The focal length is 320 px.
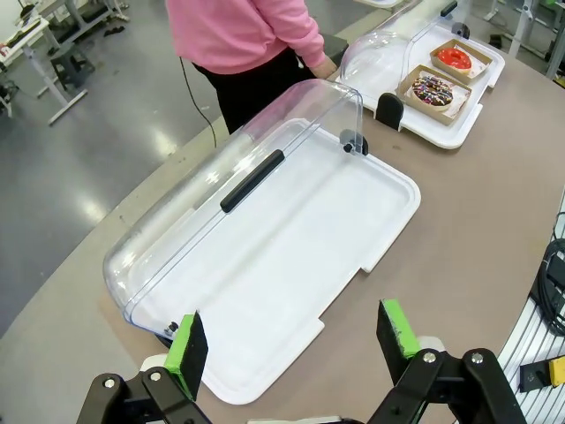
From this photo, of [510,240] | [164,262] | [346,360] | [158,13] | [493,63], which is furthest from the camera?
[158,13]

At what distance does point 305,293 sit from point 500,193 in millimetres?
409

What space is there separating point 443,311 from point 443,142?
12.14 inches

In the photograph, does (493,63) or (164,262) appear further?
(493,63)

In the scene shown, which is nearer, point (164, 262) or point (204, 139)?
point (164, 262)

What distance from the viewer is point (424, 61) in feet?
2.250

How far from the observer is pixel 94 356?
1.344 m

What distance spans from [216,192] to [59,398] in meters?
1.786

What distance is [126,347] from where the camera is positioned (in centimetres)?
47.0

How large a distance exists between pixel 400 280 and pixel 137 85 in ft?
8.844

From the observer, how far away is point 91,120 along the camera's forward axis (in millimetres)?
2287

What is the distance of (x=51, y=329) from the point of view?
4.713ft

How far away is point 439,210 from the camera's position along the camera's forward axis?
0.506m

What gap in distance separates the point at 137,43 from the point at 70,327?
9.382 feet

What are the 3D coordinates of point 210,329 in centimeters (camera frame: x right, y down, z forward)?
(-10.8, 17.2, 45.9)

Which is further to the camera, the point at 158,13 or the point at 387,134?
the point at 158,13

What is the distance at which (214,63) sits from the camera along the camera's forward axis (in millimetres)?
706

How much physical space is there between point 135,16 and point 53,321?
3.763 meters

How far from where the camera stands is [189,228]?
0.334 m

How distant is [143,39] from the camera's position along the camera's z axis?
2.859 metres

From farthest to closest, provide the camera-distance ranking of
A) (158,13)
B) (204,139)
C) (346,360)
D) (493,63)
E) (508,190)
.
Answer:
(158,13) → (204,139) → (493,63) → (508,190) → (346,360)

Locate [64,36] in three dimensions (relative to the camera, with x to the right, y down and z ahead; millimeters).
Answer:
(-3089, -2546, 3246)

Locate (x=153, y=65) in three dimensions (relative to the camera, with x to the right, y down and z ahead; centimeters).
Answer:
(-116.2, -135.9, 250.9)
